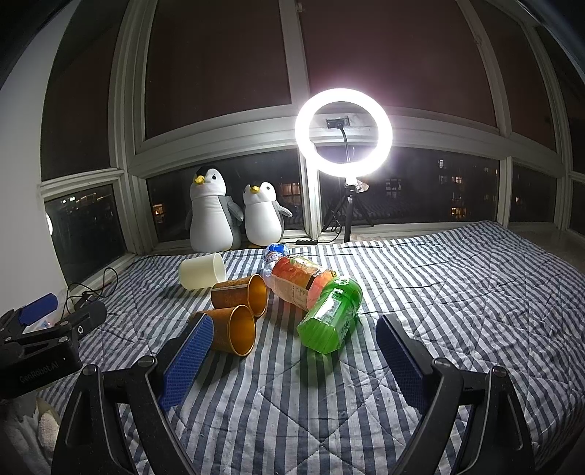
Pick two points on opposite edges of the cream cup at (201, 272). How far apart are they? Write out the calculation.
Real size ≈ 7.5 cm
Edge pixels: (198, 256), (205, 288)
Apparent size = √((205 - 198)² + (288 - 256)²) = 33 px
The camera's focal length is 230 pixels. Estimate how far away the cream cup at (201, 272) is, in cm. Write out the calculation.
Distance = focal length · real size / apparent size = 230 · 7.5 / 33 = 52.3 cm
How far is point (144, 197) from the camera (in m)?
0.80
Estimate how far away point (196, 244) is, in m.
0.72
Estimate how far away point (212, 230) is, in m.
0.69
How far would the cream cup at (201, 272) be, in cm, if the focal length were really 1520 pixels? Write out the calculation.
Distance = focal length · real size / apparent size = 1520 · 7.5 / 33 = 345.5 cm
